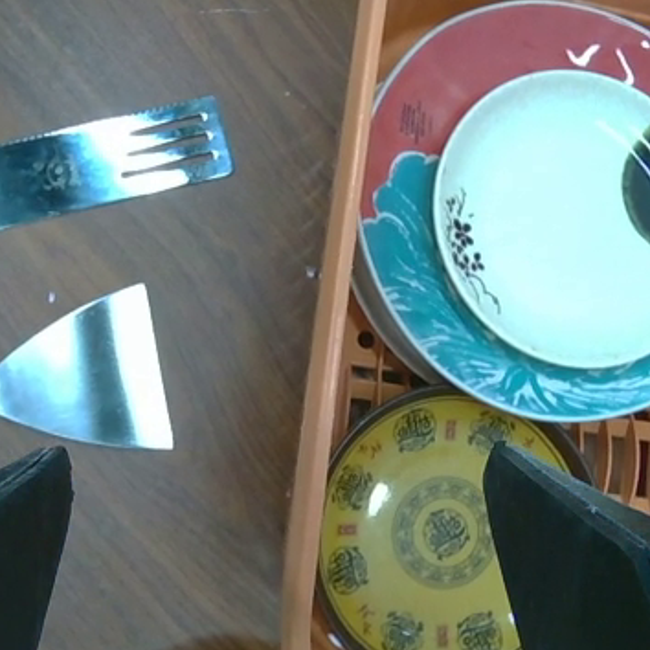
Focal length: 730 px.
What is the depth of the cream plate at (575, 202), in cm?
37.0
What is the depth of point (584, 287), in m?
0.362
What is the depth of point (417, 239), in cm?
35.6
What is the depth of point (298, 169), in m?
0.406
